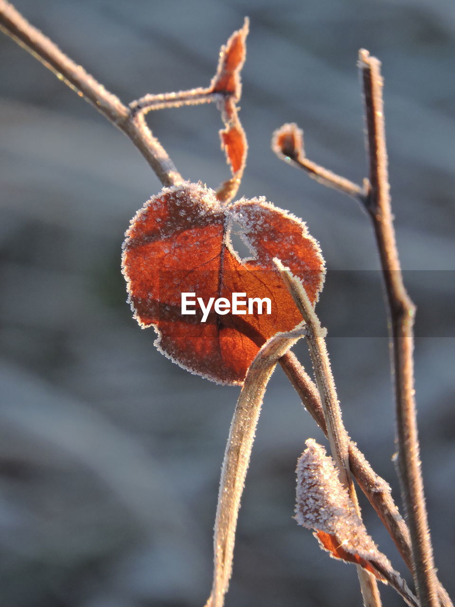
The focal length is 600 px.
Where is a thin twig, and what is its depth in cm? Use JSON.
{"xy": [298, 159], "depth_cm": 9.2}
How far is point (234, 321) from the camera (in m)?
0.134
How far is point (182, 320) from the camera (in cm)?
13.7
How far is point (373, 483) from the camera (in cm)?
12.0
